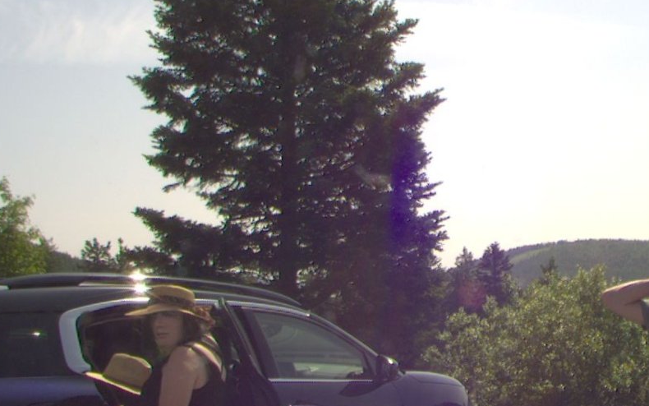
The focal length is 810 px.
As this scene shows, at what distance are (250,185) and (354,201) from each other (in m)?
1.92

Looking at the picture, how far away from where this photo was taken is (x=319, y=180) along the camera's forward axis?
1441 cm

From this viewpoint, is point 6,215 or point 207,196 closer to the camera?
point 207,196

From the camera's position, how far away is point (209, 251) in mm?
14174

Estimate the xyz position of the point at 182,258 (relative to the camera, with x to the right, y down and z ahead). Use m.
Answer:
(-2.38, 0.94, 14.34)

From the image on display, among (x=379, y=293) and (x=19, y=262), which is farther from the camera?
(x=19, y=262)

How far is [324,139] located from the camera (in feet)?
49.7

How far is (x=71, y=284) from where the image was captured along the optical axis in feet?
13.4

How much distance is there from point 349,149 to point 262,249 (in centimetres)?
232

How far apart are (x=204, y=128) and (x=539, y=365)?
10514 mm

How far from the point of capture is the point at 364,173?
46.6 feet

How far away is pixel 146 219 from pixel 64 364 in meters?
12.7

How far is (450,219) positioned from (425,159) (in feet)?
4.11

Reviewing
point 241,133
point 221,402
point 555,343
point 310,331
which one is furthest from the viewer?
point 555,343

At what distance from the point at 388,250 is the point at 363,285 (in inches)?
30.9

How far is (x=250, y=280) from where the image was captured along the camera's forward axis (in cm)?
1787

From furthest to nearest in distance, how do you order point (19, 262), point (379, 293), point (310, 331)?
point (19, 262) > point (379, 293) > point (310, 331)

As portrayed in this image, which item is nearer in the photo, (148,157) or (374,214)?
(374,214)

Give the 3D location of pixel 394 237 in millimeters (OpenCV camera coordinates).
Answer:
(1284, 608, 14798)

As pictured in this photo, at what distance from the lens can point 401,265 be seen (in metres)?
16.0

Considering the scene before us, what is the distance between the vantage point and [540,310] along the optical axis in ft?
71.4

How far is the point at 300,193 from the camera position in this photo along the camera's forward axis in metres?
15.5

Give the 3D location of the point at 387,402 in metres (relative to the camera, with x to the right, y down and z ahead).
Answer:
(0.41, 1.25, 5.19)
